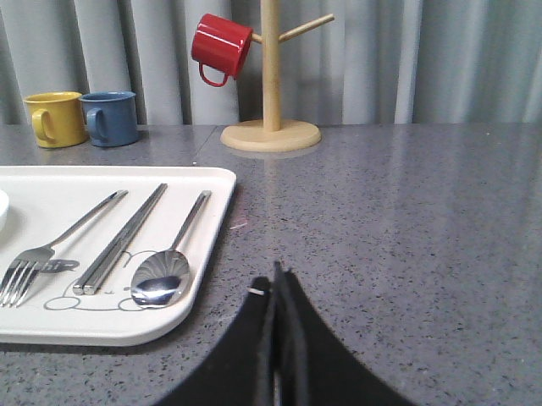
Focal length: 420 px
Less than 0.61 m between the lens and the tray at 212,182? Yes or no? Yes
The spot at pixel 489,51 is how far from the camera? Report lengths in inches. About 25.5 in.
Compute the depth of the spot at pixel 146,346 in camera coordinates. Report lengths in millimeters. Roughly 233 mm from the viewpoint.
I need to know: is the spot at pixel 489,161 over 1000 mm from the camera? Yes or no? No
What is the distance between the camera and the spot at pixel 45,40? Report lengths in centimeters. The depth is 67.4 cm.
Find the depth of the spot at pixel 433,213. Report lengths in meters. Approximately 0.377 m.
